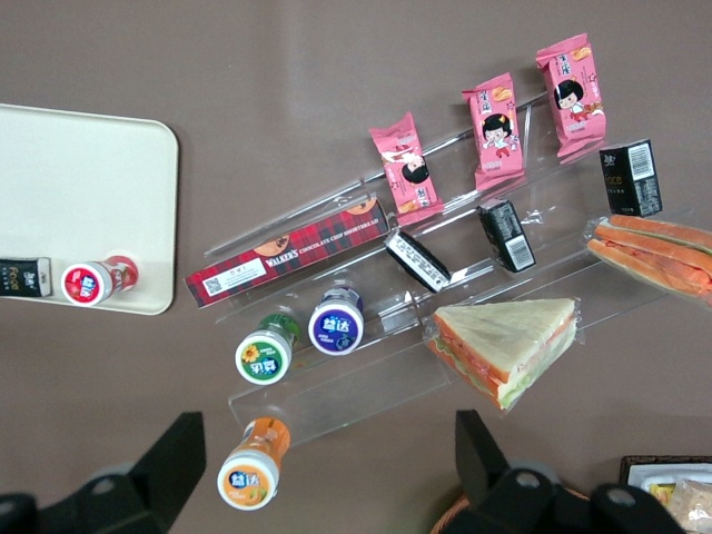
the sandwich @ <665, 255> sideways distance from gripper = right 26 centimeters
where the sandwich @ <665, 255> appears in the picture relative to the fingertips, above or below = above
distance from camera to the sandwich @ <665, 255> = 36 centimeters
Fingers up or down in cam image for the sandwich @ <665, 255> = up
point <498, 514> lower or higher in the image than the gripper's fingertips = lower
